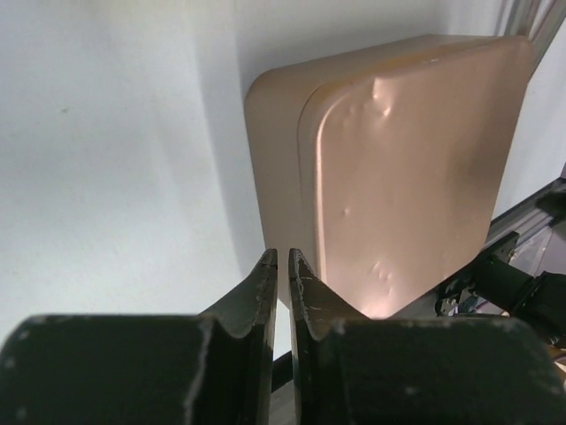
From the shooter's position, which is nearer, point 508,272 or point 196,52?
point 196,52

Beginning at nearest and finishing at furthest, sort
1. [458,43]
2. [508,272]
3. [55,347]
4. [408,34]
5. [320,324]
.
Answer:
[55,347] < [320,324] < [458,43] < [408,34] < [508,272]

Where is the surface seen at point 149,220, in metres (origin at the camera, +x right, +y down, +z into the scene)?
(-0.077, 0.003, 0.193)

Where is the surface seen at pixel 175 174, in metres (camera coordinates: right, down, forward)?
(-0.061, -0.022, 0.192)

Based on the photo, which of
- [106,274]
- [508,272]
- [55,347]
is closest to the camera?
[55,347]

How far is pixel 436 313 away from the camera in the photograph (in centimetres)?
49.7

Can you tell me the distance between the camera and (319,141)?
0.163 meters

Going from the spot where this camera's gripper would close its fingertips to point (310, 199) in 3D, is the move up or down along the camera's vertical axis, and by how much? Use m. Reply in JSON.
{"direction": "up", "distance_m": 0.026}

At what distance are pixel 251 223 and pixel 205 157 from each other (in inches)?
2.35

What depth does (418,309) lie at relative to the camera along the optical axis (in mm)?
460

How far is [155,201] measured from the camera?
19.1 cm

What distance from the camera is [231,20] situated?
6.92 inches

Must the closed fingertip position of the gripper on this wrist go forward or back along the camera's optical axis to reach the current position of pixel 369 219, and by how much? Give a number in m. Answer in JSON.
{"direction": "forward", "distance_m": 0.056}

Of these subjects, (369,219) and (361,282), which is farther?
(361,282)

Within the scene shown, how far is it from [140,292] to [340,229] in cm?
12.6

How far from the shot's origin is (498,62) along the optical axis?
214 millimetres

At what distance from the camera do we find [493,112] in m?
0.234

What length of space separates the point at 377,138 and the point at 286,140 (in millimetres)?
48

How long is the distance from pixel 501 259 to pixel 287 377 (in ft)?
1.344

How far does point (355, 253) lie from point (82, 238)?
0.497 ft

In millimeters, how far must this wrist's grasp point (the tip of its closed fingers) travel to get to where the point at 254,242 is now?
99

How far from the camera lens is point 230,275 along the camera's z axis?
24.5 cm

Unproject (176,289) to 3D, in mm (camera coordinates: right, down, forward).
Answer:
(-71, 48, 223)

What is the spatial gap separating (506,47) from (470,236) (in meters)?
0.148

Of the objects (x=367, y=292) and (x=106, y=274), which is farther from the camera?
(x=367, y=292)

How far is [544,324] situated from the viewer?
42.6cm

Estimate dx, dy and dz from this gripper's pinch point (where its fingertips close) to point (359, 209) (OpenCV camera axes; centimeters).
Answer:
(4.4, -2.1, 4.7)
